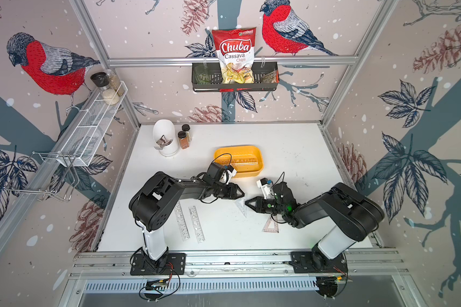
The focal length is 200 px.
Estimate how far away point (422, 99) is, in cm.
66.0
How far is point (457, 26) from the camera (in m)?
0.560
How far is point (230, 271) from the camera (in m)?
0.736
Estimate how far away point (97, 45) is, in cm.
86.6
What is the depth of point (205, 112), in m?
1.232
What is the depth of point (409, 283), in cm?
71.1
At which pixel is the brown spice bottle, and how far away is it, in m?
(184, 140), 1.058 m
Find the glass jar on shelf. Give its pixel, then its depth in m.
(114, 81), 0.863 m
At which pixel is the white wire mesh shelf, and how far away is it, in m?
(93, 121), 0.807 m
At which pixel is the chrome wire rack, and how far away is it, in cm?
(47, 174), 59.8 cm
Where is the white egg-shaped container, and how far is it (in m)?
(164, 130), 1.019 m
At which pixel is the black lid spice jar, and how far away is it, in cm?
(101, 79), 78.6 cm
